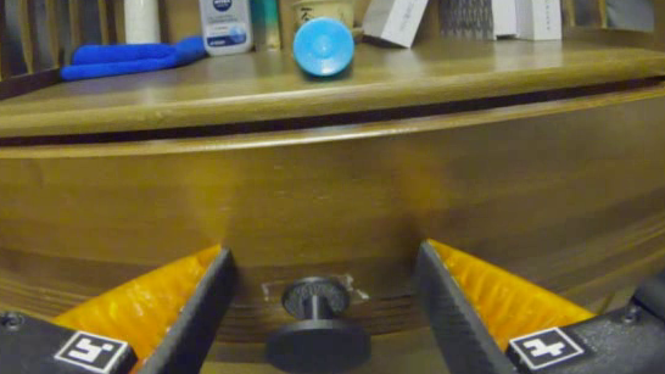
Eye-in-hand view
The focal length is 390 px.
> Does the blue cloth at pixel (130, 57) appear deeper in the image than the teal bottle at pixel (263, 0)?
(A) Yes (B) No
(B)
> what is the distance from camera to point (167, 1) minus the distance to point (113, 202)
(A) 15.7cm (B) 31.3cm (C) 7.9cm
(B)
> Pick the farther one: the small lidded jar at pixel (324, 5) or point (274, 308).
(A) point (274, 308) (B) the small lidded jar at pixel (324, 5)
(B)
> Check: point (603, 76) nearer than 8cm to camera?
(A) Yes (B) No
(B)
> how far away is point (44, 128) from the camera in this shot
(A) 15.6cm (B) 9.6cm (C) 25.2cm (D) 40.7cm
(A)
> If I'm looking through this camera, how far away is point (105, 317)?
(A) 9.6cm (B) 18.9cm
(A)
